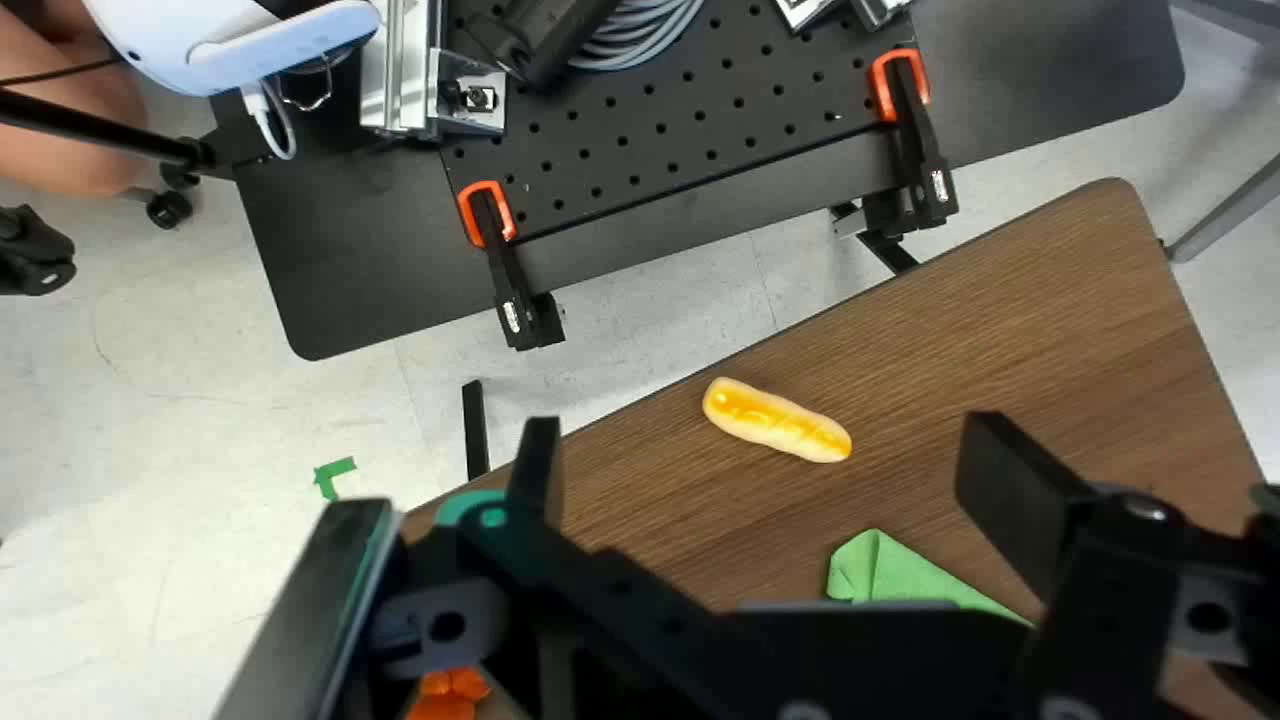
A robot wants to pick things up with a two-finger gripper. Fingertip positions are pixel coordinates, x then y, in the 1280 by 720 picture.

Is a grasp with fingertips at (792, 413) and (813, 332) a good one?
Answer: No

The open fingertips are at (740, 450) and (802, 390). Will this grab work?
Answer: Yes

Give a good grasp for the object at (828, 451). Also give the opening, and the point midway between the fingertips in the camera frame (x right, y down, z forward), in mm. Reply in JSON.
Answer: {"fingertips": [[758, 458], [789, 381]], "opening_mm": 55, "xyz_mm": [87, 38, 483]}

